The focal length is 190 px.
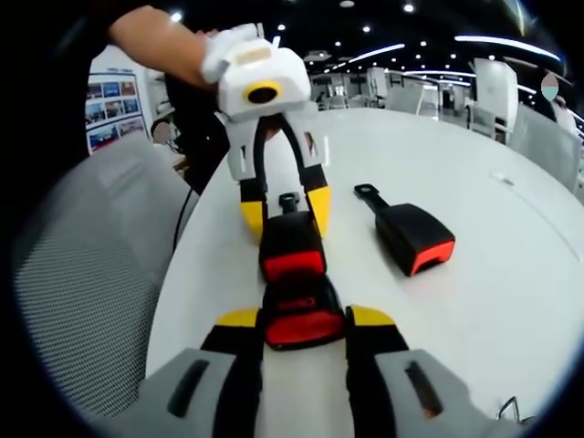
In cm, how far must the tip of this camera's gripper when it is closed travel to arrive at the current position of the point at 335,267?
4.8

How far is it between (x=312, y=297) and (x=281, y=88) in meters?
0.142

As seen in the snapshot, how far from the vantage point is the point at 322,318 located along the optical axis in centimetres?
10.0

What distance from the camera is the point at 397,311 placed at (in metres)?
0.112

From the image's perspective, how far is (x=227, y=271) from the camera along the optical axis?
6.73 inches

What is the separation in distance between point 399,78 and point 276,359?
22.338 ft

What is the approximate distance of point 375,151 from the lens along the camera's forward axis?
1.255ft

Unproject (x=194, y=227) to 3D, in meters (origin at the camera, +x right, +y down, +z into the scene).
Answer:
(-0.144, 0.004, 0.244)

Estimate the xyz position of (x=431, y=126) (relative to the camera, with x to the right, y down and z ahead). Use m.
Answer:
(0.567, -0.418, 0.595)

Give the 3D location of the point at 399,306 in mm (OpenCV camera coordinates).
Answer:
(73, 58, 115)

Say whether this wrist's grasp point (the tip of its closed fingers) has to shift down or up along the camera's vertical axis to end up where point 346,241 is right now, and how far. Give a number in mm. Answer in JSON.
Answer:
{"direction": "up", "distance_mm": 46}

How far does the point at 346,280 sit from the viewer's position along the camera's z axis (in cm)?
14.4

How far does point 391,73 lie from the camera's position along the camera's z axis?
13.264ft

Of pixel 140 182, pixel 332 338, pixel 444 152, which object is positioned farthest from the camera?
pixel 444 152

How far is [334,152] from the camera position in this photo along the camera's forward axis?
0.400 meters

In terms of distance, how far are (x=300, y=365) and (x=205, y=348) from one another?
62 mm

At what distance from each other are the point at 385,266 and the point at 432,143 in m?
0.467

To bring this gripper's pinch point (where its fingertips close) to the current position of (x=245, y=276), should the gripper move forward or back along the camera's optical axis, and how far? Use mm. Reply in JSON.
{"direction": "forward", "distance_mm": 38}

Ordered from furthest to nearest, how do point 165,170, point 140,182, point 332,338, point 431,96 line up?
point 431,96
point 165,170
point 140,182
point 332,338

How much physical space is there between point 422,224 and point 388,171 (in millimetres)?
187

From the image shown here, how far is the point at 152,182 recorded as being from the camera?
0.241m

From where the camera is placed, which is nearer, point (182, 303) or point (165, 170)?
point (182, 303)

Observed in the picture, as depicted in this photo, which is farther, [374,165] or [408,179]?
[374,165]

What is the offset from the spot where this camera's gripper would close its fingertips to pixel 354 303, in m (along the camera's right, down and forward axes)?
(0.037, -0.005, 0.000)

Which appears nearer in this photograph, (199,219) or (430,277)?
(430,277)

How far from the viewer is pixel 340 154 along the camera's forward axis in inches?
15.14

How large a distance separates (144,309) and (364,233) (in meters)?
0.251
